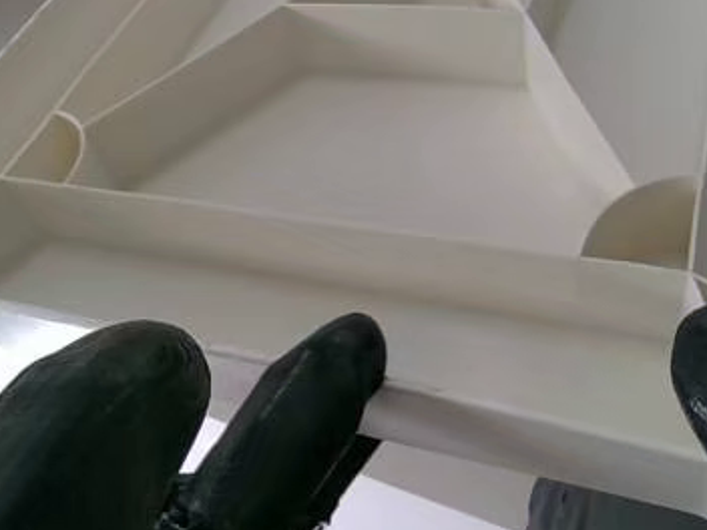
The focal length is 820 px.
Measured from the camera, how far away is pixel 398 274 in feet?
0.65

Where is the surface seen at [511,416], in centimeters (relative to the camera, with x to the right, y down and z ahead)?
(3.3, 3.2, 17.1)

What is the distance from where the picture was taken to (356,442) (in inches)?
8.46

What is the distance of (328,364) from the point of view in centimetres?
19.5

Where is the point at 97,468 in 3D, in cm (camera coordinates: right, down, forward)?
(-2.2, 1.8, 7.1)

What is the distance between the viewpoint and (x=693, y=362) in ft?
0.32

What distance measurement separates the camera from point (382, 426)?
209 mm

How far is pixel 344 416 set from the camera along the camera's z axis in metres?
0.20

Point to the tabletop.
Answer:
(392, 109)

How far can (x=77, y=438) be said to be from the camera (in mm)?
71

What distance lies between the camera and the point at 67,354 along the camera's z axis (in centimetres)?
8.2
